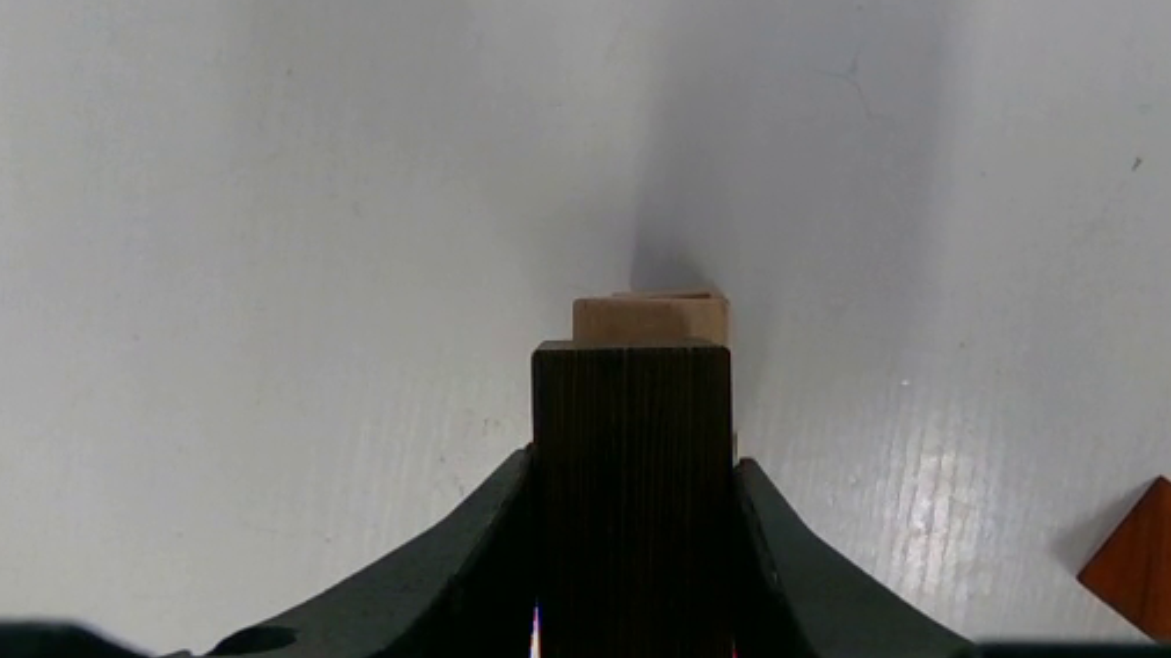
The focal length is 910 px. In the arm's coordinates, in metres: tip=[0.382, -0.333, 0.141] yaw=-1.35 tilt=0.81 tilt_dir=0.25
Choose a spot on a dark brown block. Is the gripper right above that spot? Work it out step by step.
Dark brown block: pixel (634, 420)
Going straight down, the gripper lands at: (637, 474)
Offset right in the image ≈ 0.001 m
Offset up in the image ≈ 0.011 m
Image right, in the arm's axes = (cos(yaw), sin(yaw)) = (cos(-1.35), sin(-1.35)) = (0.219, -0.976)
Image up, in the arm's axes = (-sin(yaw), cos(yaw)) = (0.976, 0.219)
Move = offset right · image right + offset up · image up = 0.001 · (0.219, -0.976) + 0.011 · (0.976, 0.219) = (0.011, 0.001) m
New position = tip + move = (0.382, -0.333) + (0.011, 0.001) = (0.393, -0.332) m
Length of the move = √(0.011² + 0.001²) = 0.011 m
Lined up (within 0.02 m)? 0.011 < 0.02, so yes
